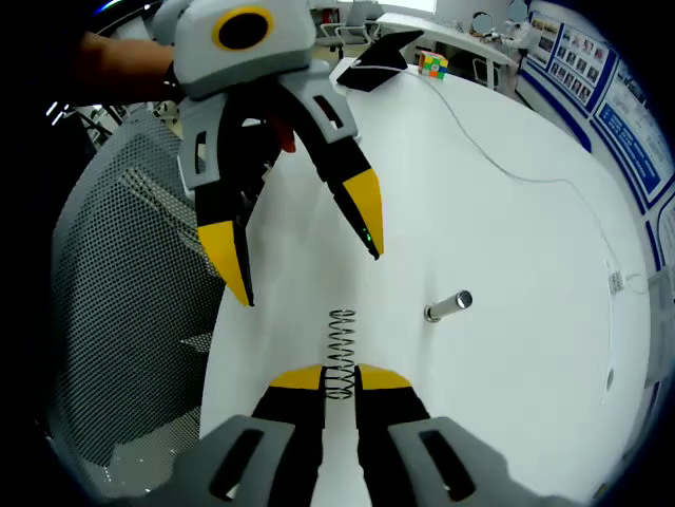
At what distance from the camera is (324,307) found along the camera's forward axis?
0.590ft

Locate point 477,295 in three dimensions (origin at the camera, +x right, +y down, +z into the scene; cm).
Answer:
(12.6, 3.2, 17.8)

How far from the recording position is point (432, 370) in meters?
0.157

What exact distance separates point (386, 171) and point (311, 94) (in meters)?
0.146

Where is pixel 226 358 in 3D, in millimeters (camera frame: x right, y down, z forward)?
(-102, 87, 164)

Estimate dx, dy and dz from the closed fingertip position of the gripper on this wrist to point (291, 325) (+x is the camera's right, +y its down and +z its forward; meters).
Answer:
(-0.045, -0.008, 0.049)

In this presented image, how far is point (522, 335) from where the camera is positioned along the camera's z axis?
15.9 cm

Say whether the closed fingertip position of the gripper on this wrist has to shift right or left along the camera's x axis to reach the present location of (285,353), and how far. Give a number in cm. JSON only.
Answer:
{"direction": "left", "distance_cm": 5.0}

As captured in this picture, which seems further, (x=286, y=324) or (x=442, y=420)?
(x=286, y=324)

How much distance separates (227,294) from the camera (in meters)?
0.186

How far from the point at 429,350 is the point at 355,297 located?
7.7 centimetres

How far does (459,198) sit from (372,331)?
0.563 ft

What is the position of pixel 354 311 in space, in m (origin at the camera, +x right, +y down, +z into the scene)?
(0.011, 0.041, 0.178)

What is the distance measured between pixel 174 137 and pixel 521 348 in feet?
1.245

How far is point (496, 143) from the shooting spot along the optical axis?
0.261 meters

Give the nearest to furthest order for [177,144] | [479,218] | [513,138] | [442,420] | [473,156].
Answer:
[442,420]
[177,144]
[479,218]
[473,156]
[513,138]

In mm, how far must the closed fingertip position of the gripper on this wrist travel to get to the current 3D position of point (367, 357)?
44

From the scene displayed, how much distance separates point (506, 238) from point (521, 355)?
128mm

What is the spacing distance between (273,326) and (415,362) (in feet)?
0.395

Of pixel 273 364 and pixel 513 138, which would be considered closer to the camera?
pixel 273 364

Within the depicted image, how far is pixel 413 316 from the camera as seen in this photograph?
0.572ft

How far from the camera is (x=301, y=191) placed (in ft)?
0.734

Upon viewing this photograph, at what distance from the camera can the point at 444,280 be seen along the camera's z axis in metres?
0.184

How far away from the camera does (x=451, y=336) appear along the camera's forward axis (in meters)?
0.166

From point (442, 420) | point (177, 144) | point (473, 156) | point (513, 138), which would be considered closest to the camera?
point (442, 420)

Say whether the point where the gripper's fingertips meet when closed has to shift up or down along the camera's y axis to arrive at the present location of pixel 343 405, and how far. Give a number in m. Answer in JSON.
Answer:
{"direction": "down", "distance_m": 0.053}
